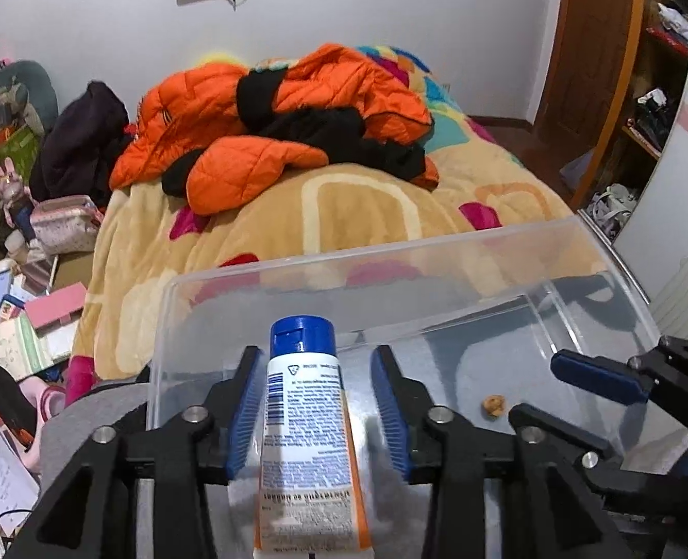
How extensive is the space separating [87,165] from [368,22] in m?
1.46

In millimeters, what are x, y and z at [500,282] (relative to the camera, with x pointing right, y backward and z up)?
(108, -200, -2)

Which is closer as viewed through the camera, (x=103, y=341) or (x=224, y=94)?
(x=103, y=341)

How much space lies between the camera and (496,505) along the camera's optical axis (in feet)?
0.46

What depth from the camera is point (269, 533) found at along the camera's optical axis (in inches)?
4.59

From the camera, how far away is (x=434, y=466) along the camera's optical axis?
0.07m

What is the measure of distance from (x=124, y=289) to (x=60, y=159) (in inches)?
18.85

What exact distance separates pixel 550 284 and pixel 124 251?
1.884ft

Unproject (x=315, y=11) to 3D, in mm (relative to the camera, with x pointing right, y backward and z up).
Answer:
(-106, -1124, 1298)

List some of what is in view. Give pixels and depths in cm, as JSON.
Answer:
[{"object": "bed", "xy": [371, 209], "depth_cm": 37.6}]

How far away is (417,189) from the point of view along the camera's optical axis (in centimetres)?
45.4

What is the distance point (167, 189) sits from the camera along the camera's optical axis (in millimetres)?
488

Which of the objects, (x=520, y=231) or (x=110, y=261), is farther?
(x=110, y=261)

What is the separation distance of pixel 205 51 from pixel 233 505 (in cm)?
167.4

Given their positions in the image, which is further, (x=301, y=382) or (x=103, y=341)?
(x=103, y=341)

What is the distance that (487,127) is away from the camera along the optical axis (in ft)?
6.35

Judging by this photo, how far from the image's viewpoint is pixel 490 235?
0.532 feet

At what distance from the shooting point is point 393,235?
0.37 m
